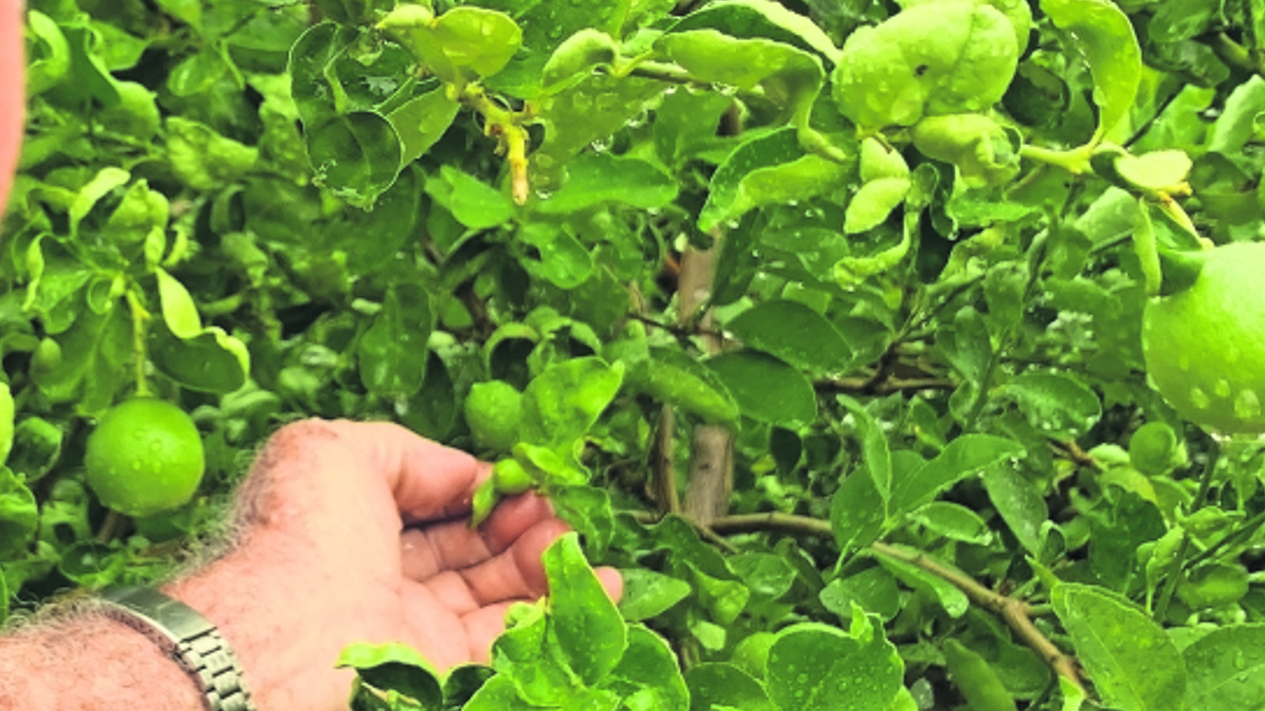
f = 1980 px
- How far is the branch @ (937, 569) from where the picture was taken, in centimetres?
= 55.6
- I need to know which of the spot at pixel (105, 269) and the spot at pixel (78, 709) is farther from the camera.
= spot at pixel (78, 709)
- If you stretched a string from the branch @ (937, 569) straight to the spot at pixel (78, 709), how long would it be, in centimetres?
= 24.8
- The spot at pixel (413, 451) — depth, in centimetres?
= 61.0
